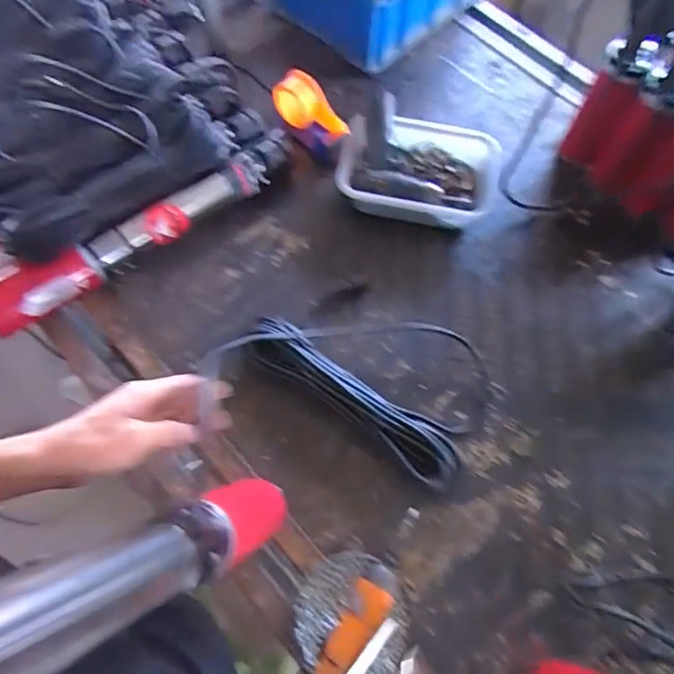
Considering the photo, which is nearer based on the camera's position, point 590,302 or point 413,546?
point 413,546

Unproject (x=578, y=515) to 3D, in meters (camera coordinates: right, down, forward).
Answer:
(0.330, 0.245, 0.613)

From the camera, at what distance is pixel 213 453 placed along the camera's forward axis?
0.637 m

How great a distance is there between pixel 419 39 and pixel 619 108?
45.7 centimetres

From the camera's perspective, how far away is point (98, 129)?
733 mm

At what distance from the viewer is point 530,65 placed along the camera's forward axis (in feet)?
3.351

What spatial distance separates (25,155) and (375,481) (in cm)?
68.0

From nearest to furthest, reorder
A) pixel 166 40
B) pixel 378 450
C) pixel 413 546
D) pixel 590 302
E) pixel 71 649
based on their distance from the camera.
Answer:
1. pixel 71 649
2. pixel 413 546
3. pixel 378 450
4. pixel 590 302
5. pixel 166 40

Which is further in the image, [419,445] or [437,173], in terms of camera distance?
[437,173]

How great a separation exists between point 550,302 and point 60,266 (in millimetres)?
747

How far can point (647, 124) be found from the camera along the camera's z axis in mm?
772

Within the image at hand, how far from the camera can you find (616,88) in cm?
78.2

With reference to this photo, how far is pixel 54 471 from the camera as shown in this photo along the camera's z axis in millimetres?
342

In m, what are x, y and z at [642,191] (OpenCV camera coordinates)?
(0.504, -0.235, 0.795)

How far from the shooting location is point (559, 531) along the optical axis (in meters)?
0.603

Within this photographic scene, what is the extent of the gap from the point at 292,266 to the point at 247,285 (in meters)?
0.078

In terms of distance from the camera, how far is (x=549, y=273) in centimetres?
79.8

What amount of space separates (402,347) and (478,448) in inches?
7.13

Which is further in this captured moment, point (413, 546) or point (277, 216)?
point (277, 216)

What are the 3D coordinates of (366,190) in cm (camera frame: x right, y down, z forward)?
(4.7, -23.0, 77.9)

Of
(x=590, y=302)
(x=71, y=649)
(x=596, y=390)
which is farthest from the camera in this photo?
(x=590, y=302)

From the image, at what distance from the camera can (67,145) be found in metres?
0.724

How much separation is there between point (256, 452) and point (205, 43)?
0.869 metres
